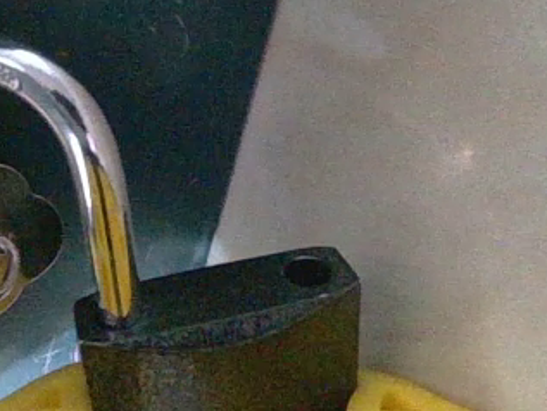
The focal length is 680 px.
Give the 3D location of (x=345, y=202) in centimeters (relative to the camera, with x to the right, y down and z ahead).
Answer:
(1.0, -0.1, 9.7)

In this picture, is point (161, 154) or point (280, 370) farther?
point (161, 154)

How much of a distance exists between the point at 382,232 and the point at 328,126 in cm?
1.6

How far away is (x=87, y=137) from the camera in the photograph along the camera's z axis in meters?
0.070

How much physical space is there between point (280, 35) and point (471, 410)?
57 mm

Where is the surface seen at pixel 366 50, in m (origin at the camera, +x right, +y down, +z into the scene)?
(0.012, -0.020, 0.090)

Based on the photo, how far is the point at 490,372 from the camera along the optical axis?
8.5cm

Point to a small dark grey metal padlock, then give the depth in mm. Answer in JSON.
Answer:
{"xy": [226, 361], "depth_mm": 75}

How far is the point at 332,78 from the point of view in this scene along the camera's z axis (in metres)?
0.095

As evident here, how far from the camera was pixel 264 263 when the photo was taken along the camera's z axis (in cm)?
8.6

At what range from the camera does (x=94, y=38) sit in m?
0.085

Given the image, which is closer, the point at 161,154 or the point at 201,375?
the point at 201,375

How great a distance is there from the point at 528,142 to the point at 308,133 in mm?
32

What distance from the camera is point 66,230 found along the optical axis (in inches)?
3.86

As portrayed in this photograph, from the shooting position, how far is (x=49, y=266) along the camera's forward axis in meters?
0.094

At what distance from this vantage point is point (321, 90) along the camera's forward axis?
97 mm

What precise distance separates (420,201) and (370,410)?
1.02 inches

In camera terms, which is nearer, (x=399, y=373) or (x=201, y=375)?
(x=201, y=375)
